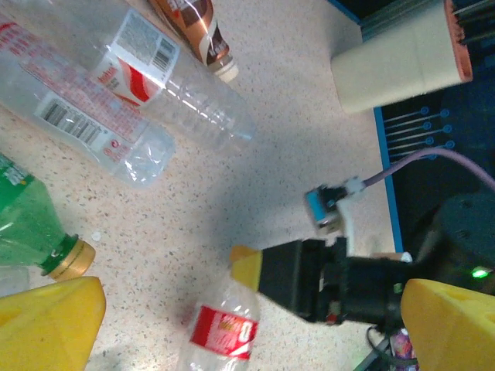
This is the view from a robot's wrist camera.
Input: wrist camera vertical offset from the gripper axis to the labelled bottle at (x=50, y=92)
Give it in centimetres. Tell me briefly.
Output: Estimate: 3.8 centimeters up.
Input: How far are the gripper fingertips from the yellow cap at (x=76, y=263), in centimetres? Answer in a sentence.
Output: Distance is 15.7 centimeters.
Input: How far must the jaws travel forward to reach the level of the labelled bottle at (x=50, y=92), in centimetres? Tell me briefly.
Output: Estimated 13.2 centimeters.
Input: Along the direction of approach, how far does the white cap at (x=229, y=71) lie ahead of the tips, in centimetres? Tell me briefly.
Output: Looks like 30.0 centimeters.
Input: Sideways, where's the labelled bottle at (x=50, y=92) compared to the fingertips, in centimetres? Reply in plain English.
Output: Roughly 13.3 centimeters to the left for the labelled bottle at (x=50, y=92).
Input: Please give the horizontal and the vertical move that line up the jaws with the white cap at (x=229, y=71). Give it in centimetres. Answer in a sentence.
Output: Shift 2.8 centimeters to the left and 3.2 centimeters up.
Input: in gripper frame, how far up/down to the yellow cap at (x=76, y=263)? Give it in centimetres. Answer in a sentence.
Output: In the gripper frame, the vertical correction needed to align with the yellow cap at (x=76, y=263) is 6.3 centimeters down.
